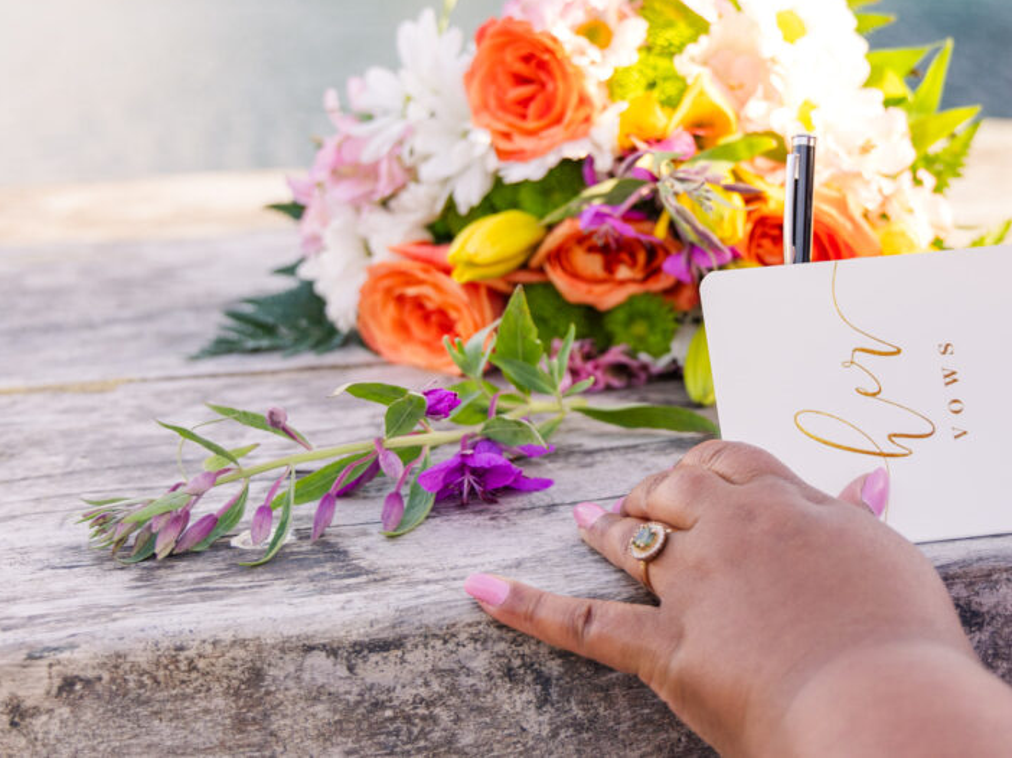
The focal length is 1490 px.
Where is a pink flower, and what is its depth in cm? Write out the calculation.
Position in the image: (342, 177)
Opposite edges: (302, 248), (368, 137)
Apparent size = sqrt((368 - 302)^2 + (248 - 137)^2) = 129 px
Actual size: about 5.3 cm
Distance = focal length * actual size / apparent size = 1490 * 5.3 / 129 = 61.2 cm
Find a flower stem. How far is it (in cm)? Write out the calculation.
Position in the image: (343, 451)
Opposite edges: (214, 484), (464, 431)
Apparent size = sqrt((464 - 214)^2 + (484 - 431)^2) = 256 px
Actual size: about 8.6 cm
Distance = focal length * actual size / apparent size = 1490 * 8.6 / 256 = 50.1 cm
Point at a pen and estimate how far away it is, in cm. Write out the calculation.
Position in the image: (799, 199)
Opposite edges: (793, 262), (803, 133)
Apparent size = sqrt((803 - 793)^2 + (262 - 133)^2) = 129 px
Actual size: about 4.3 cm
Distance = focal length * actual size / apparent size = 1490 * 4.3 / 129 = 49.7 cm
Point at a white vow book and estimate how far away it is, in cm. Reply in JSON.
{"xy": [940, 385], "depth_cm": 49.1}
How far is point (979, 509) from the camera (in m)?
0.478
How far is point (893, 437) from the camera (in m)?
0.482
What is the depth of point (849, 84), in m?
0.567
